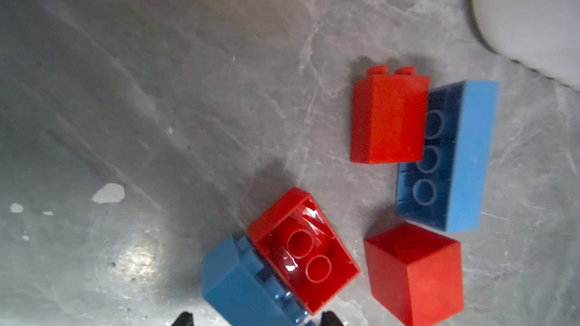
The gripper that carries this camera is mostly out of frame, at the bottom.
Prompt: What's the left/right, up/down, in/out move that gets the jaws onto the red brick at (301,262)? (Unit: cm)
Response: 1.8cm right, 1.3cm up and 1.9cm forward

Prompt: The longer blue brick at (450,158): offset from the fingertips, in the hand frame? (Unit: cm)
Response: 8.7cm right, 5.4cm up and 3.9cm forward

